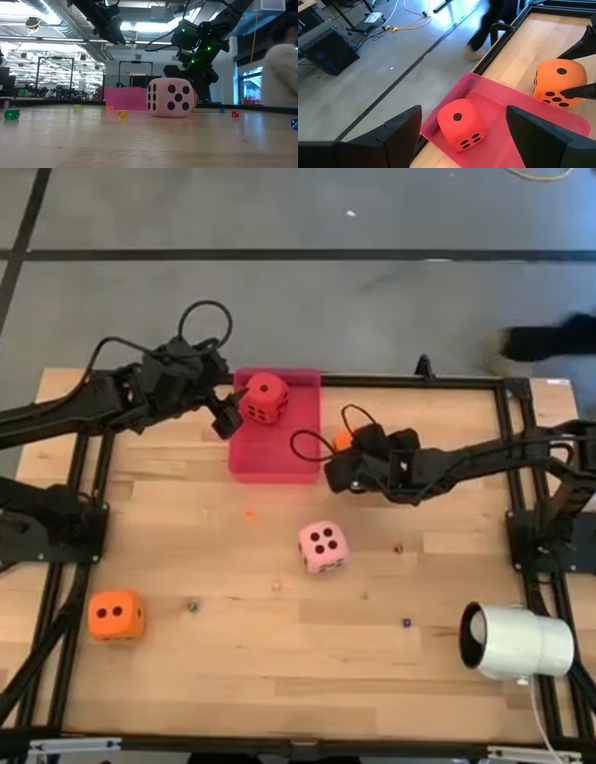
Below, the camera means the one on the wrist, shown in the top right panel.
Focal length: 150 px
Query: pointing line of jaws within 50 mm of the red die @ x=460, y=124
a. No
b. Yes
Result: a
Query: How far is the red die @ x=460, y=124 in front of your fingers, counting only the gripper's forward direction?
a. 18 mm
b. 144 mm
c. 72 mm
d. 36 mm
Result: b
